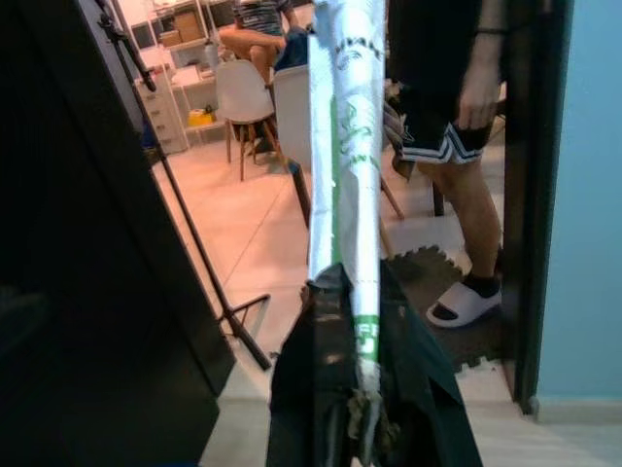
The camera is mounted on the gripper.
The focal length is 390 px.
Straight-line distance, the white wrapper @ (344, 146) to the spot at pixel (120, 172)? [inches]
~32.2 inches
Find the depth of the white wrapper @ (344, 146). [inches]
Close to 3.8 inches.
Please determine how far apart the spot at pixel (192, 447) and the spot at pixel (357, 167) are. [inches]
Estimated: 40.2 inches.
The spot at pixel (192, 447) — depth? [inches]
Its depth is about 36.2 inches.
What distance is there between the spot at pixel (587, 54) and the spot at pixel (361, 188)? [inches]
Around 23.2 inches.
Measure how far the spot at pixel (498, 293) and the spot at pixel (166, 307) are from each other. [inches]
Straight line: 34.8 inches.
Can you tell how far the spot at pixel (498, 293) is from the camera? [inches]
43.9 inches, roughly.
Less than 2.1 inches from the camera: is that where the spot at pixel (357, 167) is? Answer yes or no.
no
